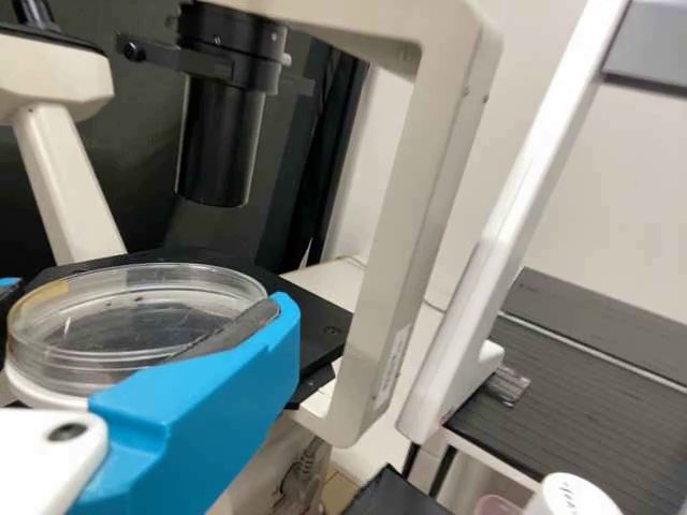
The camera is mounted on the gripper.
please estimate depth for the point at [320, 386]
29.0 cm
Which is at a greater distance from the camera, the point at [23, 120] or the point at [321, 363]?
The point at [23, 120]
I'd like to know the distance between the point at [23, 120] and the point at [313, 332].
26.7 cm
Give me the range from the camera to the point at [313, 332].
33.4 cm
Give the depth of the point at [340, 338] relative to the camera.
33.4 cm
